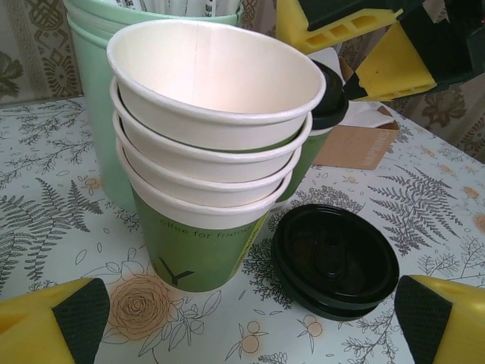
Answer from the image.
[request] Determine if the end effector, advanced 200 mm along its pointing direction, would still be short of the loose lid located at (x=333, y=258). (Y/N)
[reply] N
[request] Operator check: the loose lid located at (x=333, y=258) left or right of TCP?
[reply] Right
